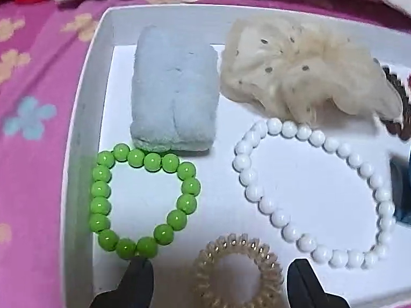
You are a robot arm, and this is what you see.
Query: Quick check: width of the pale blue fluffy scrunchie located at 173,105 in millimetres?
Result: Around 44 mm across.
